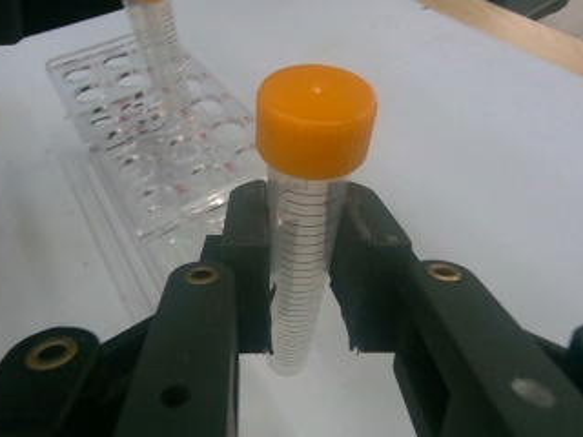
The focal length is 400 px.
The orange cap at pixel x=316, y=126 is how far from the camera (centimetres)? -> Roughly 6.1 cm.
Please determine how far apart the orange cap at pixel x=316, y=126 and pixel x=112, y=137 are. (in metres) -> Roughly 0.168 m.
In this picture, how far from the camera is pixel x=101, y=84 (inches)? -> Roughly 8.7 in.
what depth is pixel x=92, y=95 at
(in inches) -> Roughly 8.5 in.
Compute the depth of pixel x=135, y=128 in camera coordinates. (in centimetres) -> Roughly 19.9 cm.
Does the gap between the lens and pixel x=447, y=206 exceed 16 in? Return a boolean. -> False
